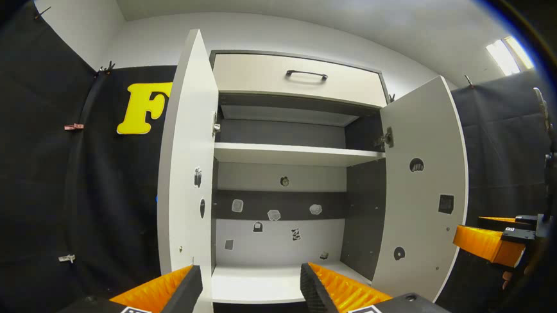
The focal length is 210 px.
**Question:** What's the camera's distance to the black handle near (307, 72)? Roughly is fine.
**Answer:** 20in

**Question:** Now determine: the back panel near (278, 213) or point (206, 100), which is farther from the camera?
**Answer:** the back panel near (278, 213)

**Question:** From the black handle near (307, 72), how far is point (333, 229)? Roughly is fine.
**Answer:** 26in

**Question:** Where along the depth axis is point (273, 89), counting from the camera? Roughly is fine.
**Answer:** 20in

